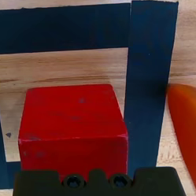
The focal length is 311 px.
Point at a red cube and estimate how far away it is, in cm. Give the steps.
Position in the image: (73, 125)
Edges: (20, 131), (126, 131)
Size in pixels = 126 − 20 = 106 px
Physical size ≈ 3.9 cm
Depth = focal length × physical size ÷ size in pixels = 311 × 3.9 ÷ 106 = 11.4 cm
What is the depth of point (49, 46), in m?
0.138
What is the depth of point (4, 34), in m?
0.136
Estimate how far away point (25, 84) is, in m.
0.147
